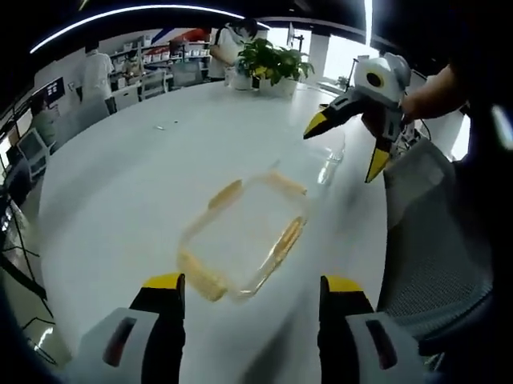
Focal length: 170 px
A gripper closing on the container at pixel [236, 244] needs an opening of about 0.111 m.
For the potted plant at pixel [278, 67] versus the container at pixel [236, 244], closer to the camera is the container.
